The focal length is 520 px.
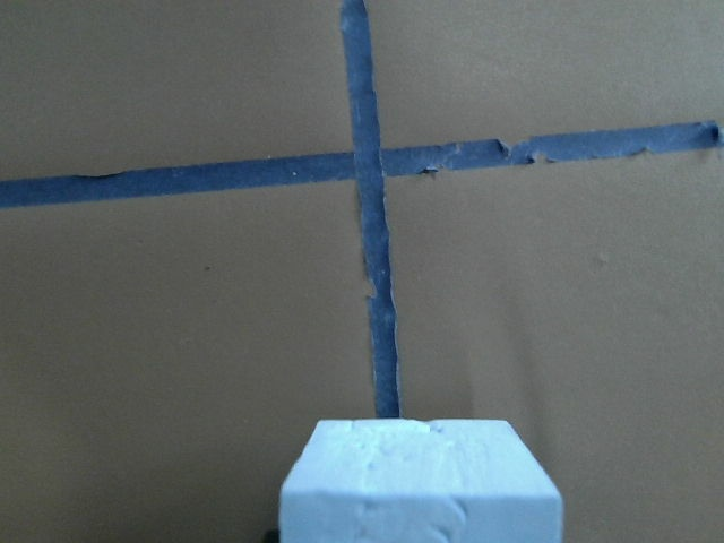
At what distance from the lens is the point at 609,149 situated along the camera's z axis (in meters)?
0.187

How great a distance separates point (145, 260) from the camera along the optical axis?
0.186 m

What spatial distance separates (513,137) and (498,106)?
0.48 inches

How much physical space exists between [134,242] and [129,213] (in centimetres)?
1.1

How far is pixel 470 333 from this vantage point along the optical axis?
18.6 centimetres

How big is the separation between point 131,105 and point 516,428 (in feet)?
0.586

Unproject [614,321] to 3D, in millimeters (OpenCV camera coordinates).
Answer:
(90, 19, 186)

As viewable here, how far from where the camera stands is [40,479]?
18.5 cm

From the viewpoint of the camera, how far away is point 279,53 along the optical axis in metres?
0.187

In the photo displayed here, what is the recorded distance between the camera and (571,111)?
187 millimetres

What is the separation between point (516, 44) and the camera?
18.7 centimetres

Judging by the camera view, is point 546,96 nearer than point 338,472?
No

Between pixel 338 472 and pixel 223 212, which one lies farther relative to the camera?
pixel 223 212

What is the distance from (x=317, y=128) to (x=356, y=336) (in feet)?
0.248

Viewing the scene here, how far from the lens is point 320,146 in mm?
186

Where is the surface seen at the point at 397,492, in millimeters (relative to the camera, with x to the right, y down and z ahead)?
(8, 51, 121)

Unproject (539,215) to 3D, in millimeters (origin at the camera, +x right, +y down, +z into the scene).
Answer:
(63, -19, 187)

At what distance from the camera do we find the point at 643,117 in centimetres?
18.7

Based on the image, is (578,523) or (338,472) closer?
(338,472)

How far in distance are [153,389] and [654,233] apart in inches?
7.36

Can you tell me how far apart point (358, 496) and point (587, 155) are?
0.140m
